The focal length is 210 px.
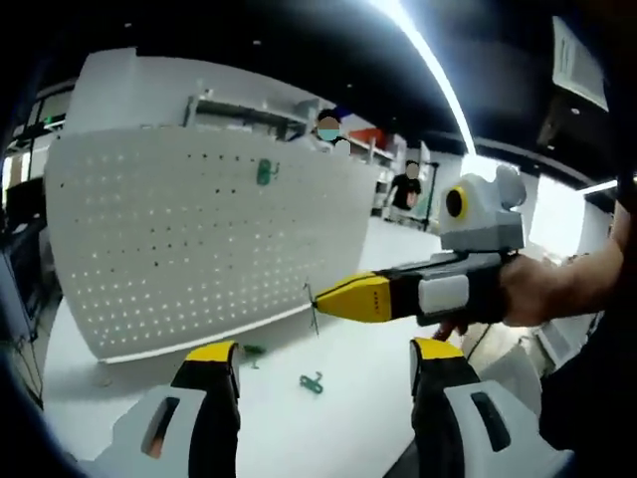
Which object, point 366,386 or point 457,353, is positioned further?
point 366,386

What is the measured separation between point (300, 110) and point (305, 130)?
494 millimetres

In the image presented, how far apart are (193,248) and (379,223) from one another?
68.61 inches

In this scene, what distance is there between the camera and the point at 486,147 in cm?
358.5

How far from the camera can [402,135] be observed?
4.568m

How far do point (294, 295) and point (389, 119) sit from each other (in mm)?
4662

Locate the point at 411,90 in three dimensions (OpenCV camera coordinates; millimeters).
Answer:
(1513, -2588, 2645)

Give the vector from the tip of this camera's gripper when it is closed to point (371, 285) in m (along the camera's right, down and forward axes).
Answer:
(0.032, -0.026, -0.003)

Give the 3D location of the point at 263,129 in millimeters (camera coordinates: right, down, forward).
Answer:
(-835, -1614, 2626)

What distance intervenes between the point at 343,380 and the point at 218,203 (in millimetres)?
362

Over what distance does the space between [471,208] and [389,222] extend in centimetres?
200.1

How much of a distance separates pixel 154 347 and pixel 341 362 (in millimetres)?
357

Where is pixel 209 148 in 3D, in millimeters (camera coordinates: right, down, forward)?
(-161, -136, 251)

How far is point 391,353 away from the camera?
0.394 metres

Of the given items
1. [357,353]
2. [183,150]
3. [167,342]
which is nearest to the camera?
[183,150]

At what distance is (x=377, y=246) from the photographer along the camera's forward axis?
45.33 inches

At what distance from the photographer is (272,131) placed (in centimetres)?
274.1

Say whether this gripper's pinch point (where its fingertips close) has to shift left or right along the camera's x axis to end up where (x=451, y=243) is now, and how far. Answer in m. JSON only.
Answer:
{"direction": "right", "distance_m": 0.115}

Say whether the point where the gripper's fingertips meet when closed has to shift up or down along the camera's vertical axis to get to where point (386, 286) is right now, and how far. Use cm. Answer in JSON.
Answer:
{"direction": "up", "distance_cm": 2.5}

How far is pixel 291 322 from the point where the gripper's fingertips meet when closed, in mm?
363

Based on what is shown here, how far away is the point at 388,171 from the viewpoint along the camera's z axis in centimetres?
414.4

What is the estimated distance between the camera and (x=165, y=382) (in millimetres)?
217

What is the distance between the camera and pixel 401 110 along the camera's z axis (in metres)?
3.395

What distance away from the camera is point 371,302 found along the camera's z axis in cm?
12.1

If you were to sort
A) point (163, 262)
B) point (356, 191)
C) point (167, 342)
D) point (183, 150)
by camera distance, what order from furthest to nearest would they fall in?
point (356, 191)
point (167, 342)
point (163, 262)
point (183, 150)

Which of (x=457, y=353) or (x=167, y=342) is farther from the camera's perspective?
(x=167, y=342)

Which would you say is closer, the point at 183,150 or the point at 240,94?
the point at 183,150
